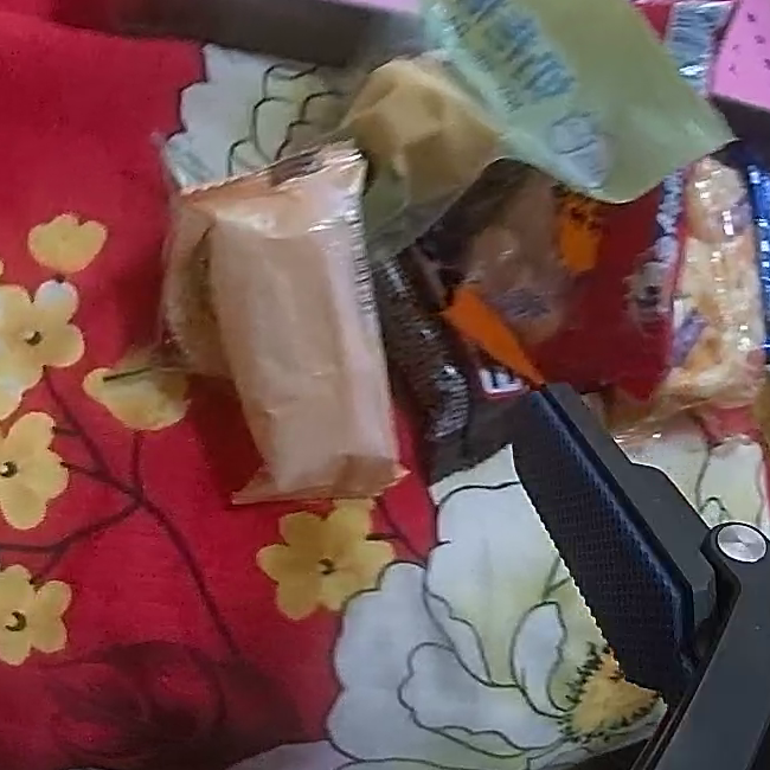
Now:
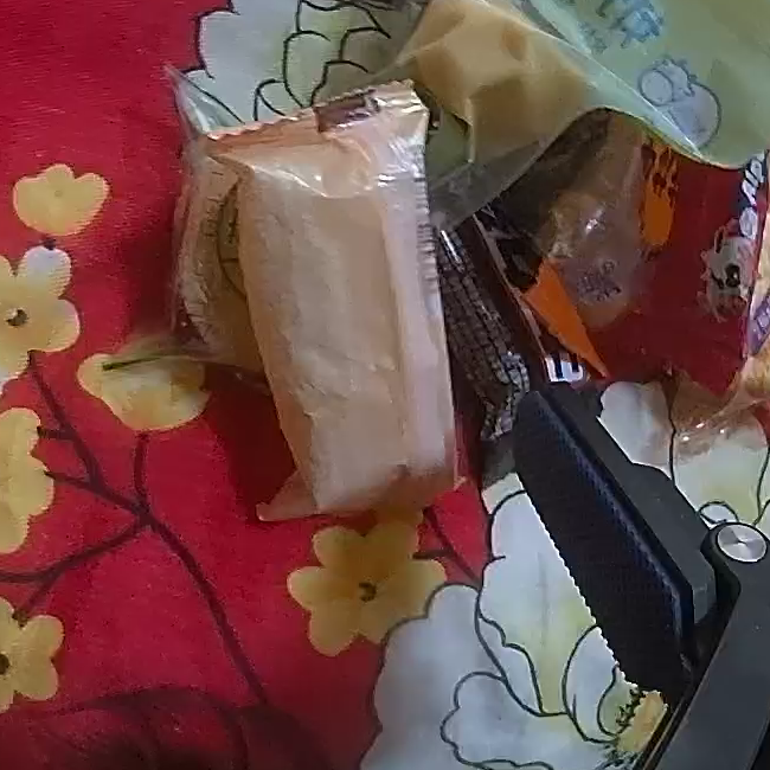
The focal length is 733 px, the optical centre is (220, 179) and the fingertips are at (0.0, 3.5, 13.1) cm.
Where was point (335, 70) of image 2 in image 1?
[298, 129]
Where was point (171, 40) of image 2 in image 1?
[157, 109]
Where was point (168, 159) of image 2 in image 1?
[156, 208]
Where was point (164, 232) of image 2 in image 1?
[152, 268]
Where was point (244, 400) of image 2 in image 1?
[219, 404]
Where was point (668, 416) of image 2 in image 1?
[607, 421]
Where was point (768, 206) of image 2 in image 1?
[689, 233]
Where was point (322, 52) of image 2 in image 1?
[286, 115]
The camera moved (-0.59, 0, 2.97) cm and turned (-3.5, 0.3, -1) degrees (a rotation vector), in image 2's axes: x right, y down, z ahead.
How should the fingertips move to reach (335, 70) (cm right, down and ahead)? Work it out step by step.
In image 1: (298, 129)
Lens distortion: small
With the camera's turn undone = (298, 129) rotated by (3.5, -0.3, 1) degrees = (296, 85)
Shift in x = 296 - 335 = -39 px
Pixels from centre = 296 - 220 = 76 px
Depth = (focal length × move right - pixels from centre × move ahead) / shift = (733 × (-0.59) - 76 × 2.97) / (-39) = (-432.47 - 225.72) / (-39) = -658.19 / (-39) = 16.9 cm
Right of the camera = (x - centre x) × depth / focal length = (335 - 220) × 16.9 / 733 = 2.7 cm
Down from the camera = (y - centre y) × depth / focal length = (70 - 179) × 16.9 / 733 = -2.5 cm
Offset = (right, down, depth) - fingertips = (2.7, -2.5, 16.9) - (0.0, 3.5, 13.1) = (2.7, -6.0, 3.8) cm
Is that point where the fingertips would close? no
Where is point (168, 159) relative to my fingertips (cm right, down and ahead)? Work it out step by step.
In image 1: (156, 208)
Lens distortion: small
With the camera's turn undone = (156, 208) rotated by (3.5, -0.3, 1) degrees = (152, 162)
Shift in x = 152 - 168 = -16 px
Pixels from centre = 152 - 220 = -68 px
Depth = (focal length × move right - pixels from centre × move ahead) / shift = (733 × (-0.59) - (-68) × 2.97) / (-16) = (-432.47 - (-201.96)) / (-16) = -230.51 / (-16) = 14.4 cm
Right of the camera = (x - centre x) × depth / focal length = (168 - 220) × 14.4 / 733 = -1.0 cm
Down from the camera = (y - centre y) × depth / focal length = (159 - 179) × 14.4 / 733 = -0.4 cm
Offset = (right, down, depth) - fingertips = (-1.0, -0.4, 14.4) - (0.0, 3.5, 13.1) = (-1.0, -3.9, 1.3) cm
Is that point where the fingertips would close? no
